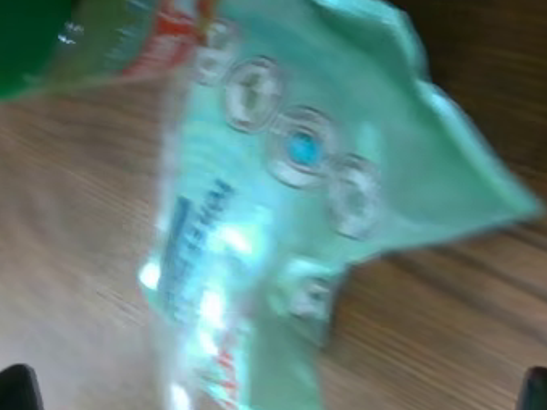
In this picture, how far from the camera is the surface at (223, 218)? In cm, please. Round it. ~11cm
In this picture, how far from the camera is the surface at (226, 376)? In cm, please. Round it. ~12cm
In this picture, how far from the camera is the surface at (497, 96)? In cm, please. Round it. ~11cm
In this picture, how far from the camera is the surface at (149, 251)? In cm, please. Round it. ~19cm
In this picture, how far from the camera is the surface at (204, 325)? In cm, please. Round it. ~12cm
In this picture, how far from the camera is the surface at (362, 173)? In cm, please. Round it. ~9cm
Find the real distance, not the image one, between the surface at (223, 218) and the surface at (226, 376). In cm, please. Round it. ~4cm
